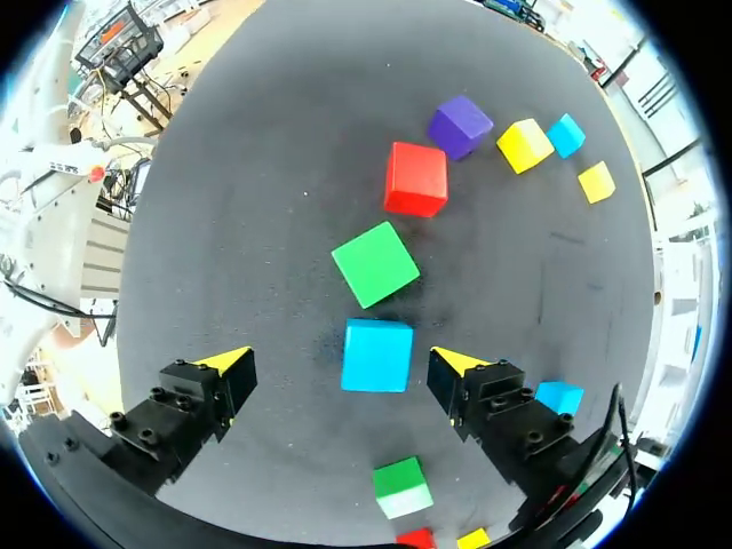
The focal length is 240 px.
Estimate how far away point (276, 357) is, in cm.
12.9
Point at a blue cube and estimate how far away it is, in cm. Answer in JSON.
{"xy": [378, 349], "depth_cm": 9.9}
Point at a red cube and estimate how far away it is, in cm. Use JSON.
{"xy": [418, 168], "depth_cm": 11.1}
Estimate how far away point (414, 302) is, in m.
0.13
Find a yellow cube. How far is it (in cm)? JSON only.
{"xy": [524, 143], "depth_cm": 11.9}
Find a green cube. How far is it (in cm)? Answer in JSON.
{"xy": [374, 262], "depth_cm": 10.5}
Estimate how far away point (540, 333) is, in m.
0.13
